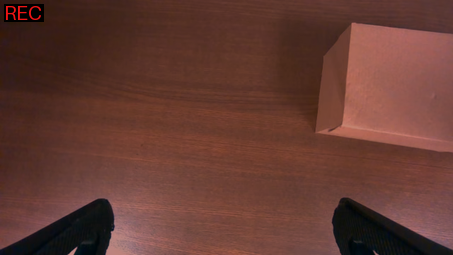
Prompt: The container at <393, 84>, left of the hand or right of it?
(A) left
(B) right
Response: B

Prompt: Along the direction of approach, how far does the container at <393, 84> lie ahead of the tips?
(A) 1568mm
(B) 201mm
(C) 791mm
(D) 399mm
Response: B

